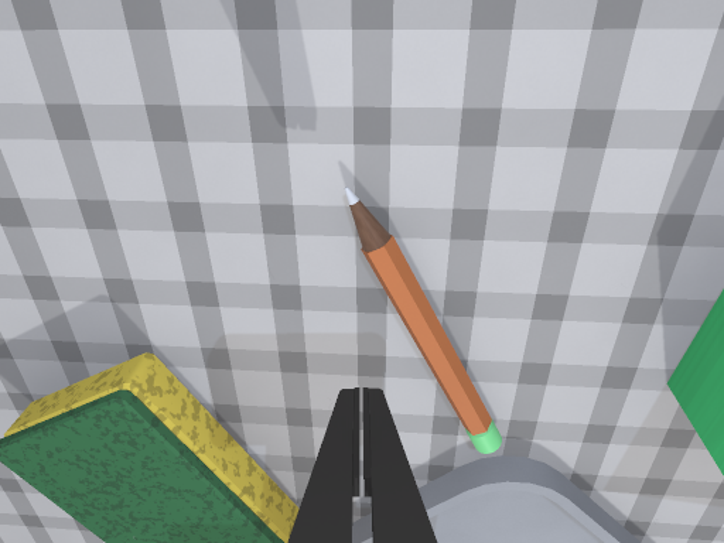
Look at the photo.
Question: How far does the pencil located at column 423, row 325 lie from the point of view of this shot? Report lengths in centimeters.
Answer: 15.8 cm.

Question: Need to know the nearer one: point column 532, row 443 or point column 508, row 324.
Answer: Point column 508, row 324.

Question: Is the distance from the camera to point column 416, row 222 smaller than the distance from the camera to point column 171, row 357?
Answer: Yes.

